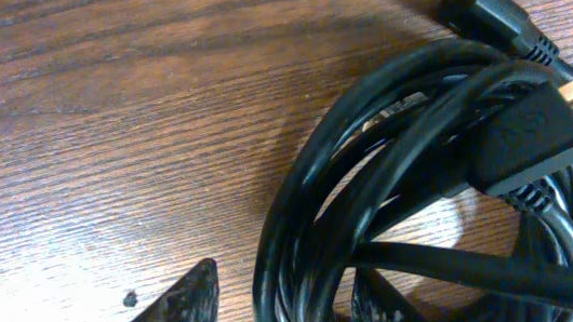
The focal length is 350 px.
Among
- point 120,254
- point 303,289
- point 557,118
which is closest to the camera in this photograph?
point 557,118

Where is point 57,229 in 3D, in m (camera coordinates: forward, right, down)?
(0.111, -0.072, 0.022)

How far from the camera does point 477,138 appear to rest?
0.082 metres

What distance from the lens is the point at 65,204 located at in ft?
0.359

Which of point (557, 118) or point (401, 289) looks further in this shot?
point (401, 289)

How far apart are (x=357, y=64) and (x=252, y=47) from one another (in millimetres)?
32

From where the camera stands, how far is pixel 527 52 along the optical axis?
0.334ft

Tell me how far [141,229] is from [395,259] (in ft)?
0.259

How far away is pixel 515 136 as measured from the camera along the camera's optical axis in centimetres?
7.7

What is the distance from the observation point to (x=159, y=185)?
4.35 inches

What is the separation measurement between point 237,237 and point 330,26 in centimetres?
7.3

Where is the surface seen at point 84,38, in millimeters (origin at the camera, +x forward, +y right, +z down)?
(99, -57, -35)

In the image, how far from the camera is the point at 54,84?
101 mm

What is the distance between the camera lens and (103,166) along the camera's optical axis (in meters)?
0.108

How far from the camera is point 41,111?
102 mm

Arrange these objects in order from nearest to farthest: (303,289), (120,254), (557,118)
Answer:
(557,118) → (303,289) → (120,254)

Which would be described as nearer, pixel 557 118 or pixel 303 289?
pixel 557 118

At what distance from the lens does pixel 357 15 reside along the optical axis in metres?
0.104

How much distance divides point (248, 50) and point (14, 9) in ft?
0.210

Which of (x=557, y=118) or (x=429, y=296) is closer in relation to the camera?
(x=557, y=118)

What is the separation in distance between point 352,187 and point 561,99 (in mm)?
49

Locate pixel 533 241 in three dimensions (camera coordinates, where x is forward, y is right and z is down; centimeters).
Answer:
(11.3, 8.1, 2.6)
